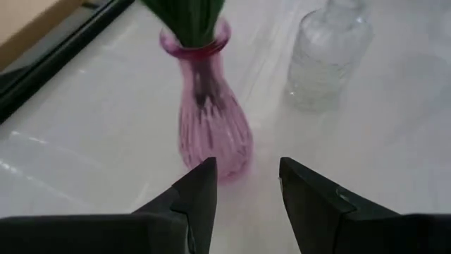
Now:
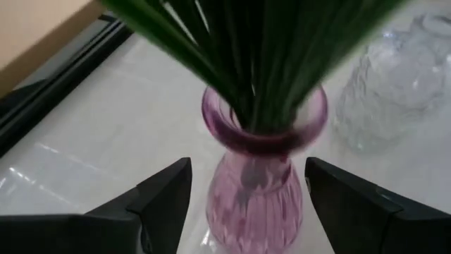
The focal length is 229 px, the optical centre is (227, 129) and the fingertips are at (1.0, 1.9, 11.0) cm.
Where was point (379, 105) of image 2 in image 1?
[312, 65]
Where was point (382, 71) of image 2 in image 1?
[312, 38]
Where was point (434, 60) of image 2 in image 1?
[345, 28]
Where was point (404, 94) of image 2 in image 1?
[328, 55]
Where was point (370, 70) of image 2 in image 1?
[304, 38]
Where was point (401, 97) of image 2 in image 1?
[326, 58]
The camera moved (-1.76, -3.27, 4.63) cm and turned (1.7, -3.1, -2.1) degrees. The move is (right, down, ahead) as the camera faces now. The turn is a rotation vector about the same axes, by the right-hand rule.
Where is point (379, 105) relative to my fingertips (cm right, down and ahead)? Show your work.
Match in image 1: (312, 65)
Lens distortion: small
Corrected for the turn = (312, 65) rotated by (-1.7, 3.1, 2.1) degrees = (328, 74)
Shift in x = 328 - 379 = -51 px
Pixels from centre = 328 - 227 = 101 px
Depth = (focal length * move right - pixels from centre * move ahead) / shift = (229 * (-1.76) - 101 * 4.63) / (-51) = (-403.04 - 467.63) / (-51) = -870.67 / (-51) = 17.1 cm
Right of the camera = (x - centre x) * depth / focal length = (379 - 227) * 17.1 / 229 = 11.4 cm
Down from the camera = (y - centre y) * depth / focal length = (105 - 129) * 17.1 / 229 = -1.8 cm
Offset = (right, down, depth) - fingertips = (11.4, -1.8, 17.1) - (1.0, 1.9, 11.0) = (10.4, -3.7, 6.1) cm
Is that point where the fingertips would close? no
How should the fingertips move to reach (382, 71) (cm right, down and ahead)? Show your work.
Match in image 1: (312, 38)
Lens distortion: small
Corrected for the turn = (312, 38) rotated by (-1.7, 3.1, 2.1) degrees = (329, 47)
Shift in x = 329 - 382 = -53 px
Pixels from centre = 329 - 227 = 102 px
Depth = (focal length * move right - pixels from centre * move ahead) / shift = (229 * (-1.76) - 102 * 4.63) / (-53) = (-403.04 - 472.26) / (-53) = -875.3 / (-53) = 16.5 cm
Right of the camera ≈ 11.4 cm
Down from the camera ≈ -4.2 cm
Offset = (right, down, depth) - fingertips = (11.4, -4.2, 16.5) - (1.0, 1.9, 11.0) = (10.4, -6.1, 5.5) cm
Is that point where the fingertips would close? no
